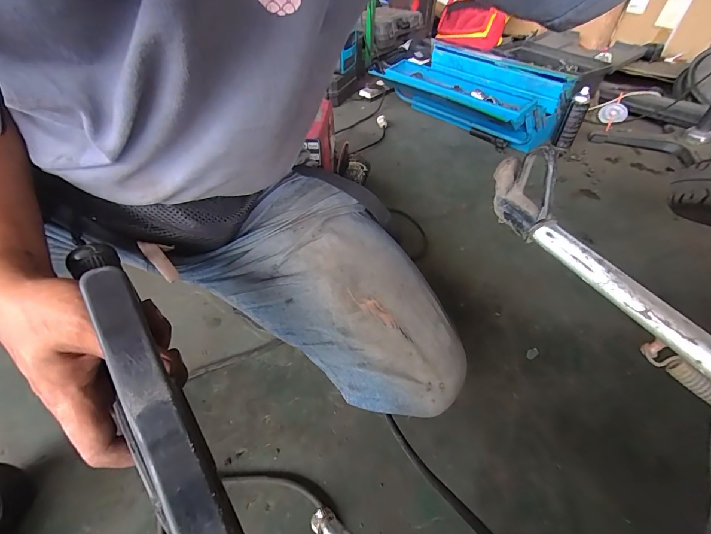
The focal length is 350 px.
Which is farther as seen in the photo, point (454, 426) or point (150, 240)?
point (454, 426)

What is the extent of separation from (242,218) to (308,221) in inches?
2.91

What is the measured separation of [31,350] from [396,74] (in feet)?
4.33

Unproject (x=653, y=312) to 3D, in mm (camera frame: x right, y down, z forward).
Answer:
(202, 31, 236)

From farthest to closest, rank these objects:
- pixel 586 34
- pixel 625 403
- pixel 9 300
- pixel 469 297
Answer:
1. pixel 586 34
2. pixel 469 297
3. pixel 625 403
4. pixel 9 300

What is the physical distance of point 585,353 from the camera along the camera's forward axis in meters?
0.63

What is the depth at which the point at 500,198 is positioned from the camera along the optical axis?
0.32 m

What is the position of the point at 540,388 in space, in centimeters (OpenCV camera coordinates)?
(31.0, 20.2, 58.1)

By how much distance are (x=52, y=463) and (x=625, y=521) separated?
0.78 metres

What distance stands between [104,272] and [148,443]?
105mm

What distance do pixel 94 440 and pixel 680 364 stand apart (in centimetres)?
38.6

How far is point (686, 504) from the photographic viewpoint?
0.44 meters

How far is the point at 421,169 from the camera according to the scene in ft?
3.68

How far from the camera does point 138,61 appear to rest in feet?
0.62

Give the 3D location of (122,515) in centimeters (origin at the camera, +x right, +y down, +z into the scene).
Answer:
(-30.4, 32.4, 45.4)

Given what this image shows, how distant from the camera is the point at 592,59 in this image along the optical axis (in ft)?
4.99

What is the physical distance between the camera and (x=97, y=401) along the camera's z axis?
0.22 m

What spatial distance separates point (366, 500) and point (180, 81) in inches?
20.46

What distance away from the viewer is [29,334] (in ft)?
0.68

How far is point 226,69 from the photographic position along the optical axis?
0.23m

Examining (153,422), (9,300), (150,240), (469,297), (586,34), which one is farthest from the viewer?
(586,34)

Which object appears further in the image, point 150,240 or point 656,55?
point 656,55

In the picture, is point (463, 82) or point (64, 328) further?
point (463, 82)
